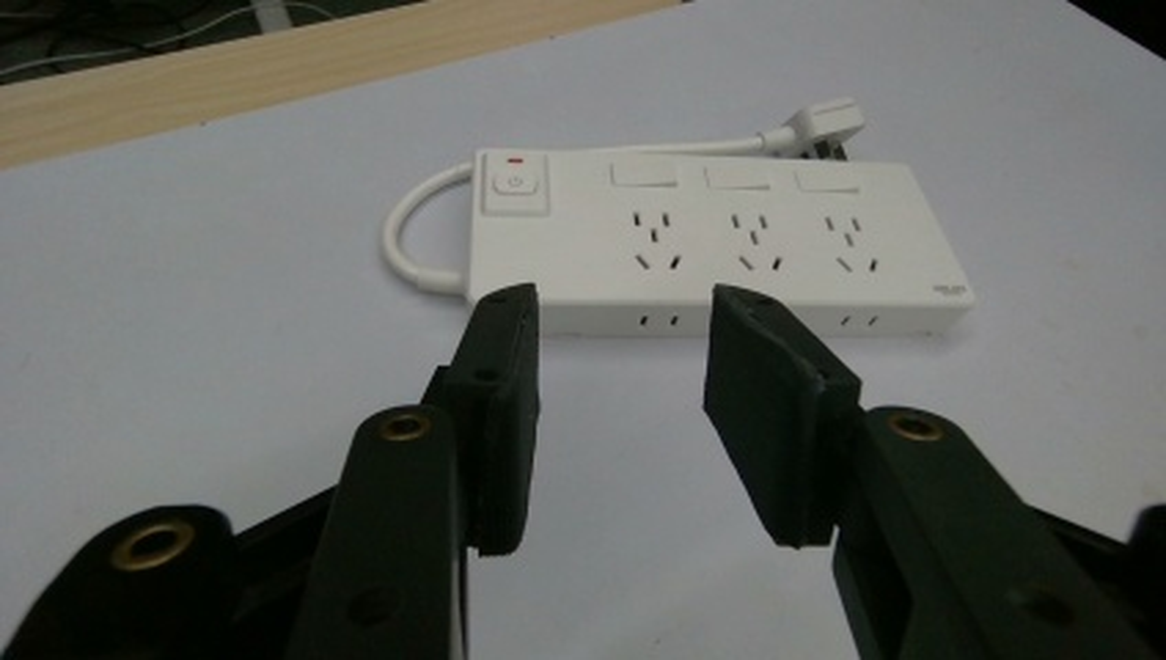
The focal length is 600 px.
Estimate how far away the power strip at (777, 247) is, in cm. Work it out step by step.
Actual span ≈ 20.8 cm
Edges: (475, 240), (950, 251)
Span in the image = √((950 - 475)² + (251 - 240)²) = 475 px
Depth = focal length · actual span / span in the image = 600 · 20.8 / 475 = 26.3 cm
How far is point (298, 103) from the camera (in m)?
0.313
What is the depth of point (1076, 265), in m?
0.296
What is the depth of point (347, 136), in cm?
30.2
